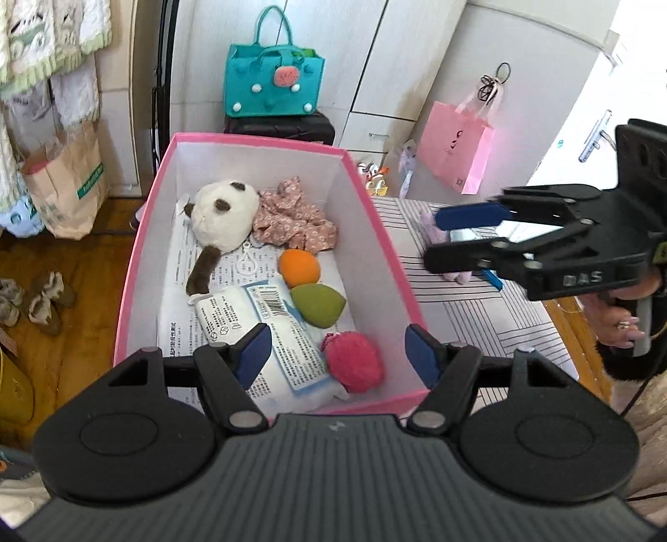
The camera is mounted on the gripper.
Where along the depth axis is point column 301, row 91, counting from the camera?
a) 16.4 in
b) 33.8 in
b)
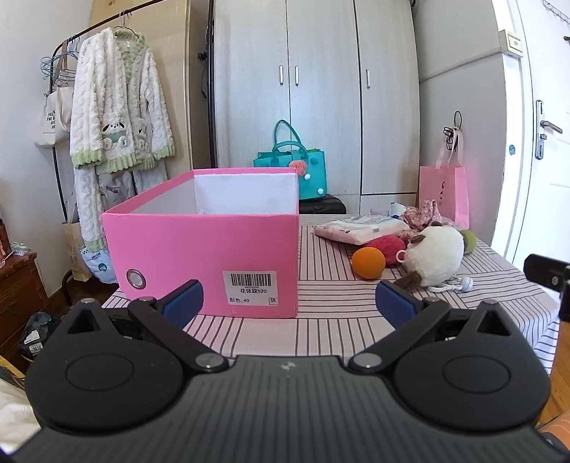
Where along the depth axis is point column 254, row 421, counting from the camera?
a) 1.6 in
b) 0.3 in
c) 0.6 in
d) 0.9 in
a)
